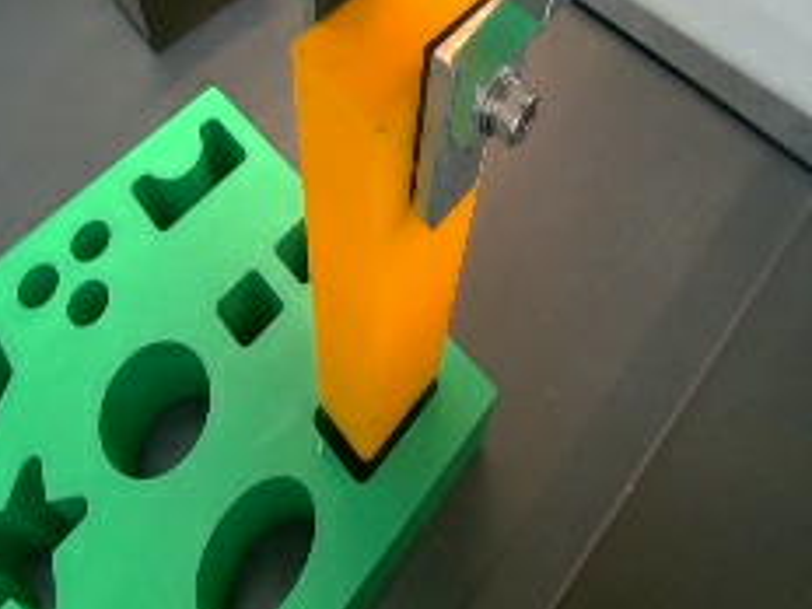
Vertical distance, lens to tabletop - 289 mm
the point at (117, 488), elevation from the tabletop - 50 mm
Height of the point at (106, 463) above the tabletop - 50 mm
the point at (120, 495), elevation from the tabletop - 50 mm
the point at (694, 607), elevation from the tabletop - 80 mm
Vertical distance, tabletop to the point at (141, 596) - 49 mm
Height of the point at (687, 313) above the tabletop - 0 mm
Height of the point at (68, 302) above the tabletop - 50 mm
